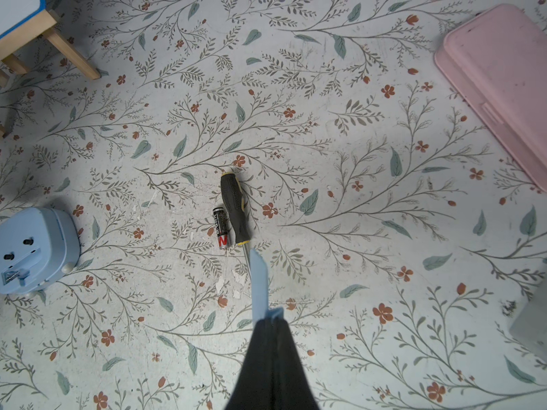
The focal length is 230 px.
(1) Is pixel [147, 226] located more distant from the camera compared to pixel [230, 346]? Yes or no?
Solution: Yes
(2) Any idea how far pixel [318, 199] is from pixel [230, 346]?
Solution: 19.2 centimeters
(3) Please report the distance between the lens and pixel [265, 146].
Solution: 31.0 centimeters
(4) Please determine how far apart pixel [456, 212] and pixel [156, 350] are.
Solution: 38.2 centimeters
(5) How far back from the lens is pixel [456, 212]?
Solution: 25.8 centimeters
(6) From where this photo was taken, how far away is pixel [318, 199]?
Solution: 28.5 centimeters
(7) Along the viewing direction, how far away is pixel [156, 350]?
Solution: 28.1 centimeters
